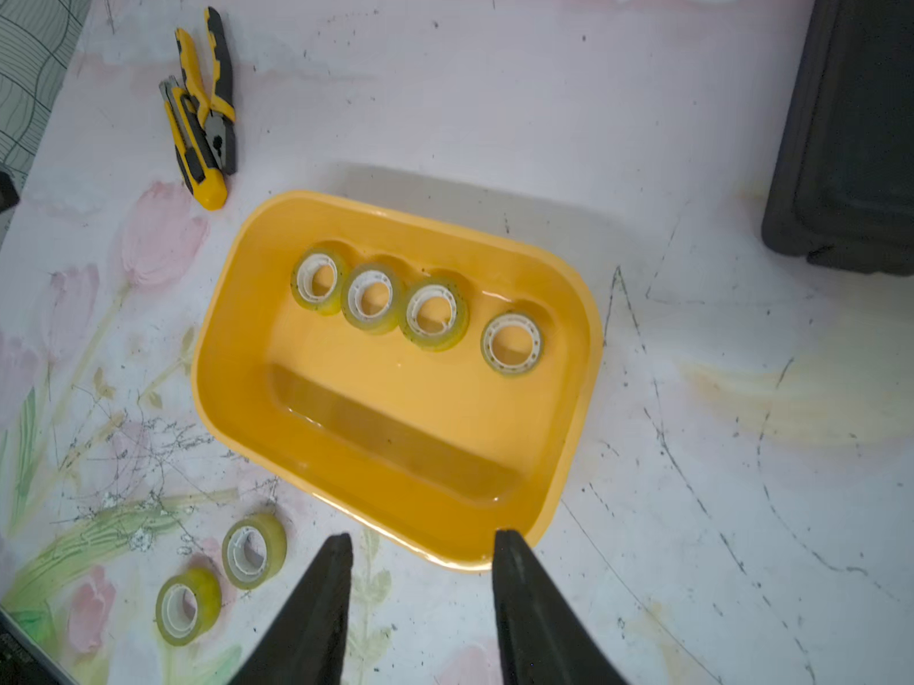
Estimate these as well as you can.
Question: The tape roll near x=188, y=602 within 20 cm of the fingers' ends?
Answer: no

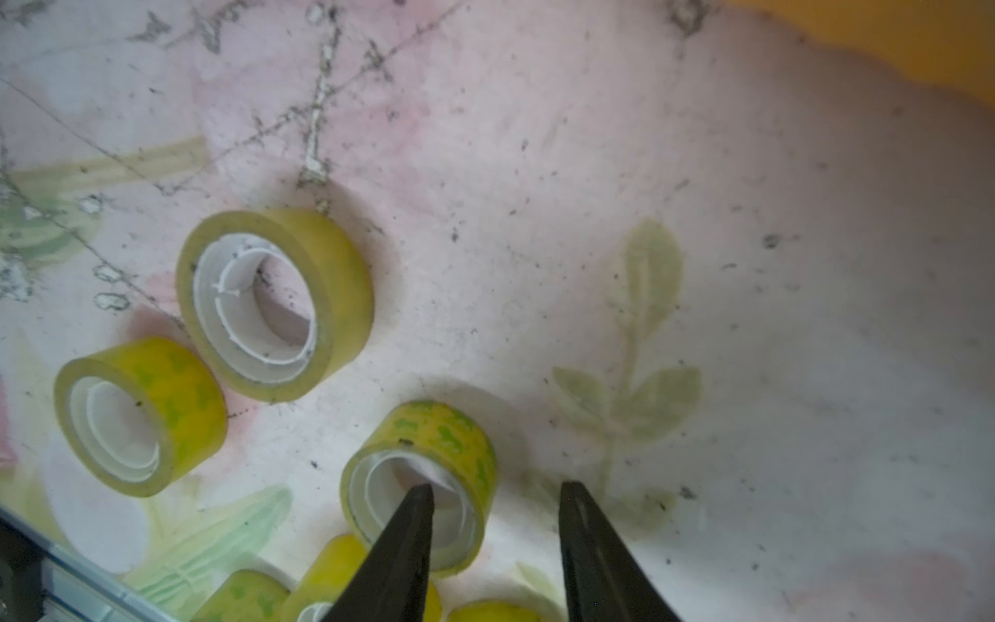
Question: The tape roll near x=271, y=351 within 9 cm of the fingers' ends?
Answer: yes

